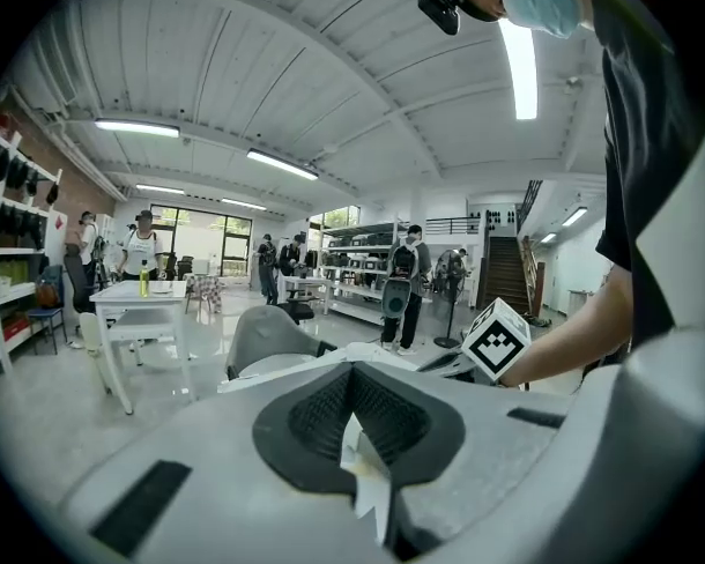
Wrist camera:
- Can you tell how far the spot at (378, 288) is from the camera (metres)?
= 3.16
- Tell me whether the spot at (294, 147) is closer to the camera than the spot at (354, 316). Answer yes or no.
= yes
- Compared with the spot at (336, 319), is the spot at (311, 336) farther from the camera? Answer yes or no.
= no
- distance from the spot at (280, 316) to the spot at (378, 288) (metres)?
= 2.40
